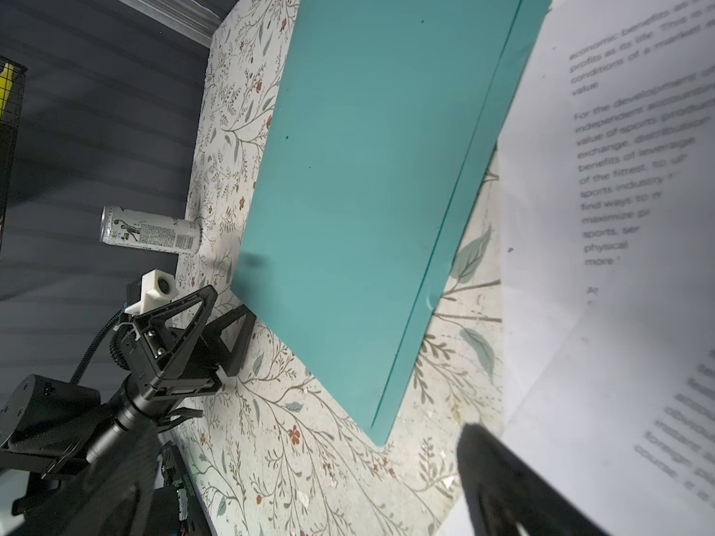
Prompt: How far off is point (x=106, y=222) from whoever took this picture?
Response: 421mm

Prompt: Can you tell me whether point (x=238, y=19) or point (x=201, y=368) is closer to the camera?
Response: point (x=201, y=368)

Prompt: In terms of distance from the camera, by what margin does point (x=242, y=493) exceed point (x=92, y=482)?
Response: 270mm

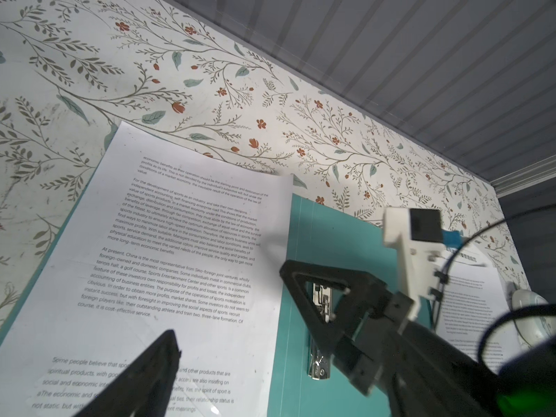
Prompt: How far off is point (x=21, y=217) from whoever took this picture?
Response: 198mm

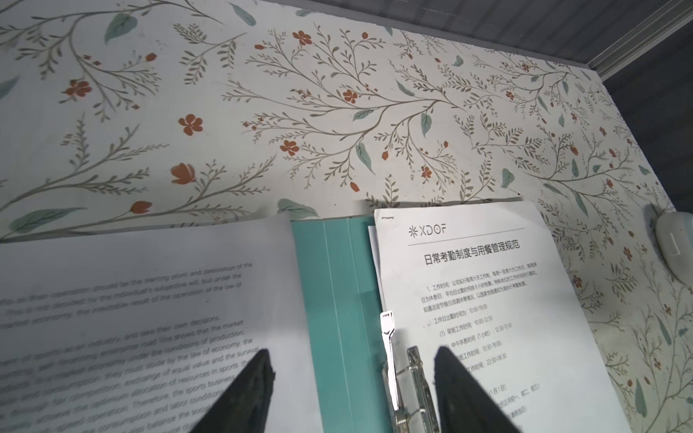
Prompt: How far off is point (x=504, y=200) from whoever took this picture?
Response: 294mm

